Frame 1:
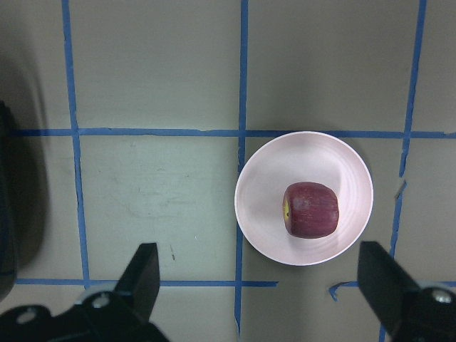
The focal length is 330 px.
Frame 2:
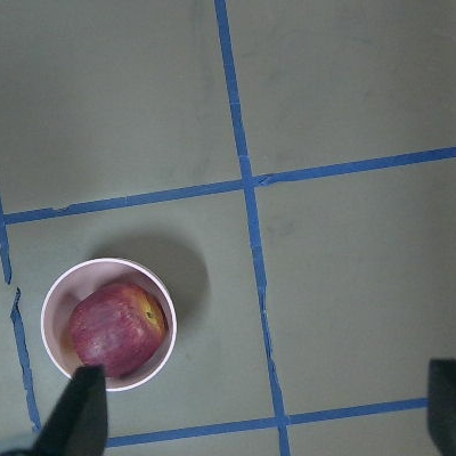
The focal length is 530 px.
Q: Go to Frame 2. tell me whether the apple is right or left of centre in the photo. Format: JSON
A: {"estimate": "left"}
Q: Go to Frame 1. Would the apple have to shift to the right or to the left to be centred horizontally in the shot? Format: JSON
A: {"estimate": "left"}
